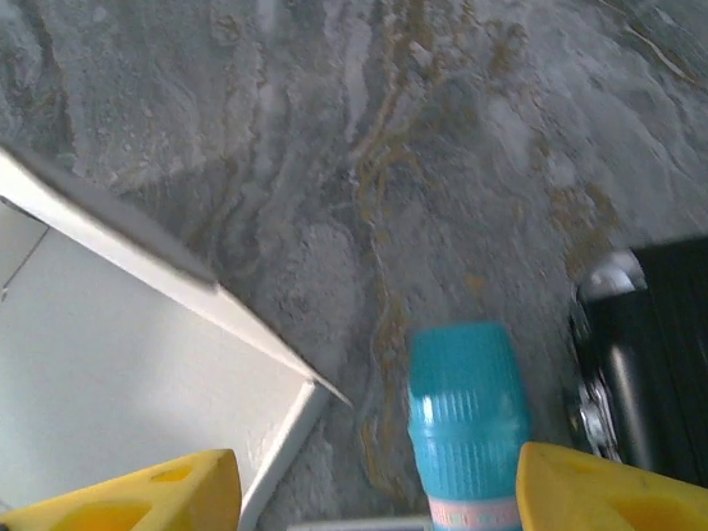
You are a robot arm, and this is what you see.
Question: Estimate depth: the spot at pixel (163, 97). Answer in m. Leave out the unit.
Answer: 0.292

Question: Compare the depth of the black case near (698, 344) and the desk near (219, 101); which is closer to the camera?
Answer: black case

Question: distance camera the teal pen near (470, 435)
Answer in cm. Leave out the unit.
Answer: 16.7

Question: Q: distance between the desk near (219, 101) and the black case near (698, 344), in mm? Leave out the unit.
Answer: 251

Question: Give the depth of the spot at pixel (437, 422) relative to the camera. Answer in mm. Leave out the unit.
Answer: 173

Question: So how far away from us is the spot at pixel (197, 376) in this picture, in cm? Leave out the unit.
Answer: 24.5

